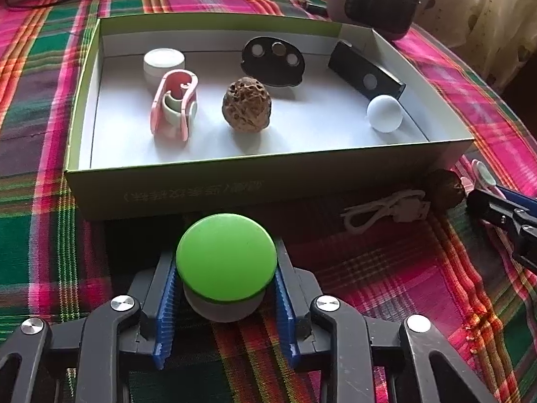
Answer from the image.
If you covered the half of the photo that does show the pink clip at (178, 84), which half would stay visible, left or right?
right

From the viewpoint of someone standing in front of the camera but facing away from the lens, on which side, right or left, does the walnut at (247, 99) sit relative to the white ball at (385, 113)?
left

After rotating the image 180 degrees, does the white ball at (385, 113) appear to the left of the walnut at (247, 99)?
yes

